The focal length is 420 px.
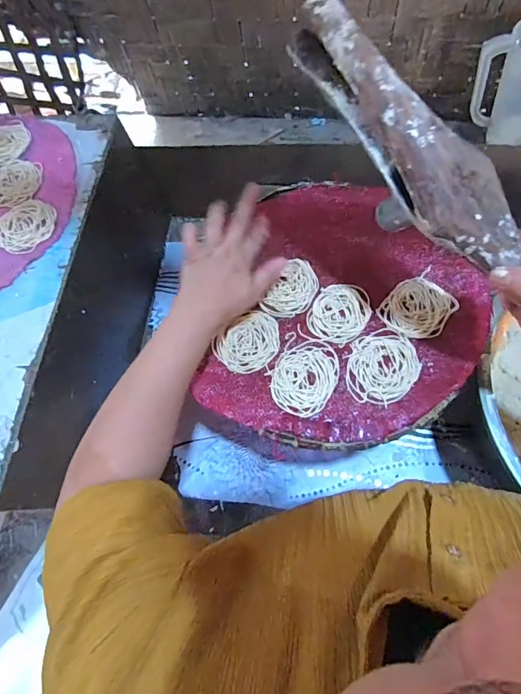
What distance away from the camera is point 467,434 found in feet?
1.974

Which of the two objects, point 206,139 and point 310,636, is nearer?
point 310,636

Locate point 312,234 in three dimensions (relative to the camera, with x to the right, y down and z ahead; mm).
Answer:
(67, -146, 524)

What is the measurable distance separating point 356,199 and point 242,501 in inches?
17.79

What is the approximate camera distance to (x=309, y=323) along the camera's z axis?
48.3 centimetres

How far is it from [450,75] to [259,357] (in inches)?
22.50

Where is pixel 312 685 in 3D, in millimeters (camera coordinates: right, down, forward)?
(27, 167, 218)

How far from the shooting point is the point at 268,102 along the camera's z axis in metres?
0.728

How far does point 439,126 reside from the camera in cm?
28.1

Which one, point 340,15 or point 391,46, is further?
point 391,46

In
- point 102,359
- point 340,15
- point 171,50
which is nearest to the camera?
point 340,15

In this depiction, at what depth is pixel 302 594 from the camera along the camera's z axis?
0.270 m

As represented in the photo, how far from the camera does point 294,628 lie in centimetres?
24.6

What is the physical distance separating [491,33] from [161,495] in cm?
73.5

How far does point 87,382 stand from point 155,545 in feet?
1.023

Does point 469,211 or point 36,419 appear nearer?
point 469,211

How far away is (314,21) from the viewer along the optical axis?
26.9cm

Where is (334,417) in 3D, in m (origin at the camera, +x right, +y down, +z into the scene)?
(0.079, 0.073, 0.442)

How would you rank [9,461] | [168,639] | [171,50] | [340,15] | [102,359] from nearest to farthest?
[168,639] → [340,15] → [9,461] → [102,359] → [171,50]

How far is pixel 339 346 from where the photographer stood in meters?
0.468

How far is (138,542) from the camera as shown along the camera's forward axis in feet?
0.960

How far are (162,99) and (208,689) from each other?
856mm

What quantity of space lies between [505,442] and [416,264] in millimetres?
220
